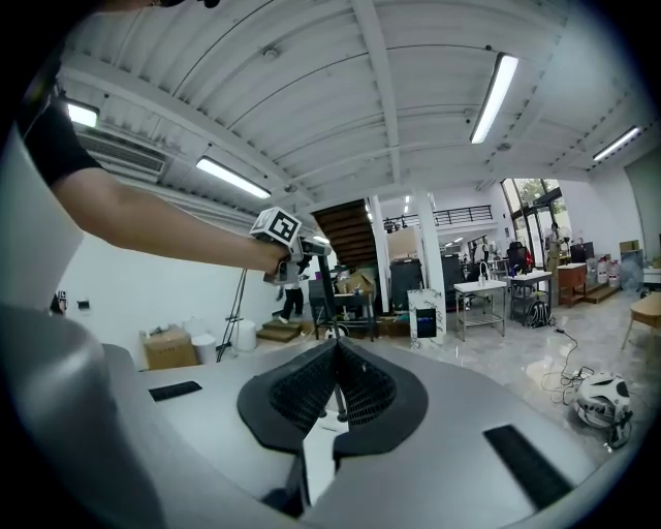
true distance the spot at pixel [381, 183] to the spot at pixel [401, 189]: 0.39 m
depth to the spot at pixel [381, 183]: 2.62 m
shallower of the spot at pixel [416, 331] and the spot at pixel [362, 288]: The spot at pixel [416, 331]
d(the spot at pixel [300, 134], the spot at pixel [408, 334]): 3.34 m
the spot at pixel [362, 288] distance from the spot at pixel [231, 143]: 2.74 m
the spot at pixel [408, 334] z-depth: 2.40 m
